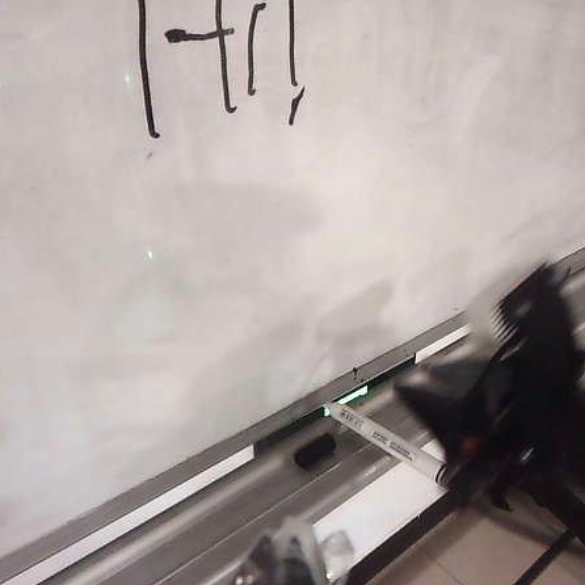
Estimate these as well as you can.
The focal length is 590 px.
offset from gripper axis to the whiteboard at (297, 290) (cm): left: 1.8, down: 10.3
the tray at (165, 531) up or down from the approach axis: down
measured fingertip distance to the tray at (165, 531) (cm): 34.9
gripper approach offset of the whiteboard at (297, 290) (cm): 30.0
